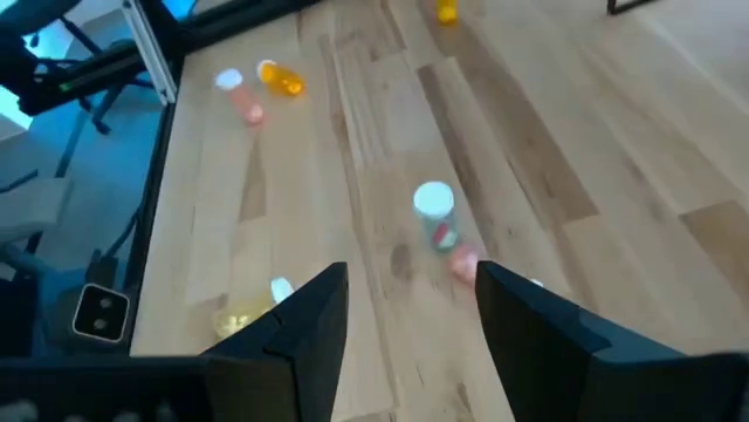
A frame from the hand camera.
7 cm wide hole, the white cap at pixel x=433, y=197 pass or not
yes
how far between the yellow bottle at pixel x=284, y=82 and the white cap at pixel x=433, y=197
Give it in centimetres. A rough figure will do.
29
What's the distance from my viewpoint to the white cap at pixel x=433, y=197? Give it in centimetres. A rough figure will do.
25
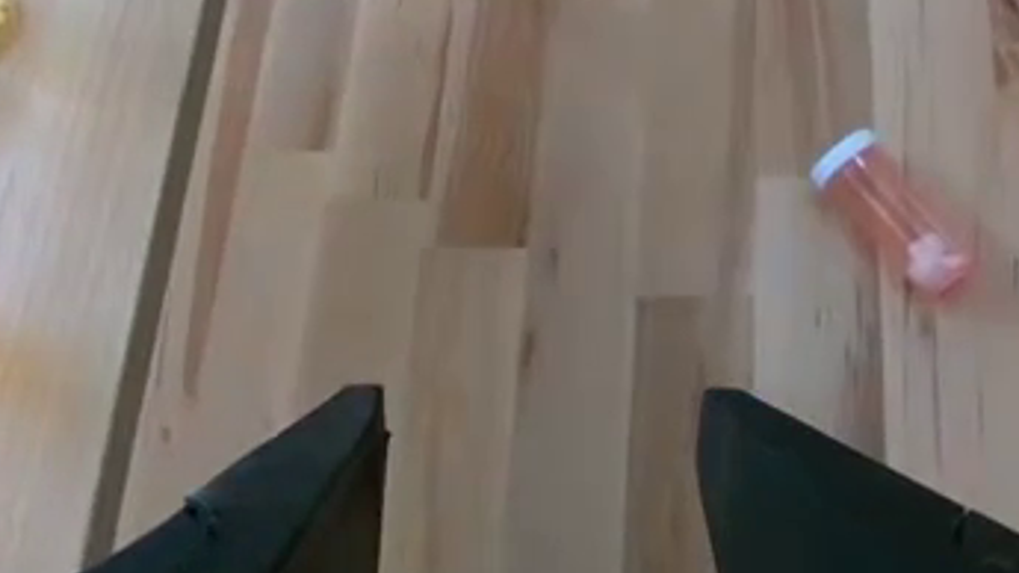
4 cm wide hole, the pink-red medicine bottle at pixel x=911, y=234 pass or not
yes
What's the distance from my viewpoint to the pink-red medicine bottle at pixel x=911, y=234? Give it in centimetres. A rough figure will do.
34
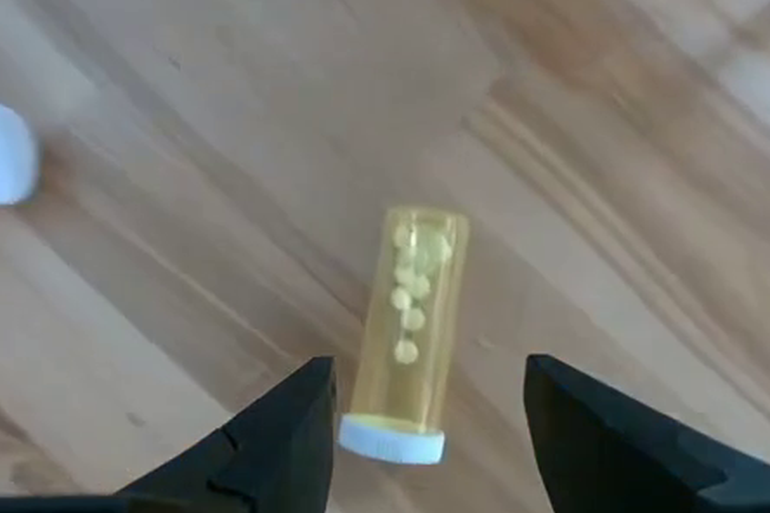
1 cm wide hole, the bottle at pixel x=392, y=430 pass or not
no
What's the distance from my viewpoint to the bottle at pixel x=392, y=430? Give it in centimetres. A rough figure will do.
15
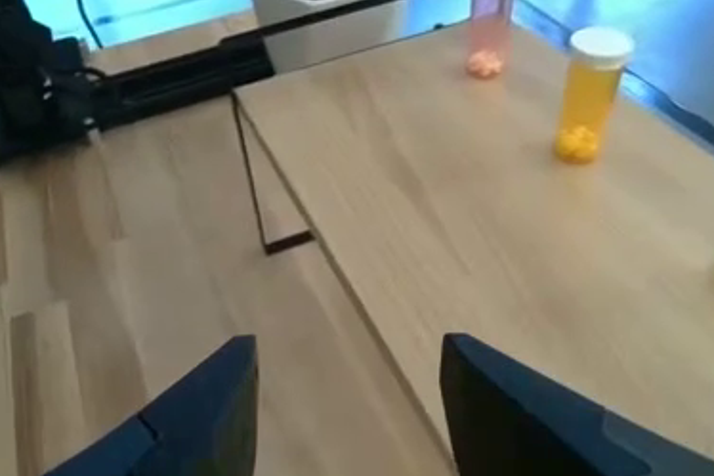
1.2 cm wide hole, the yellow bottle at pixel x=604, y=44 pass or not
no
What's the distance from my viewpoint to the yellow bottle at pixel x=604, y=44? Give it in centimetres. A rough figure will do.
28
